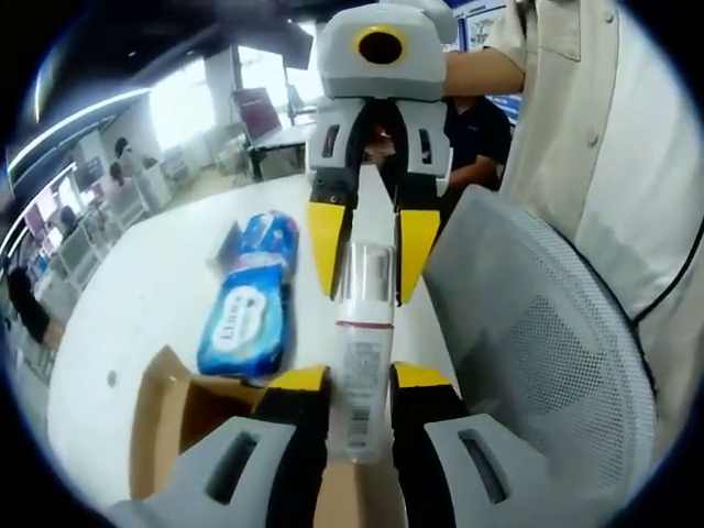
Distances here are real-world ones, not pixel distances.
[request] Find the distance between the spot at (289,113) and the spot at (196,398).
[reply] 1918 mm
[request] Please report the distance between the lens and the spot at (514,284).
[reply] 224 mm
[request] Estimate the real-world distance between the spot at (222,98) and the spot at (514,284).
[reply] 5285 mm
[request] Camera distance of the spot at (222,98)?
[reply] 3154 mm
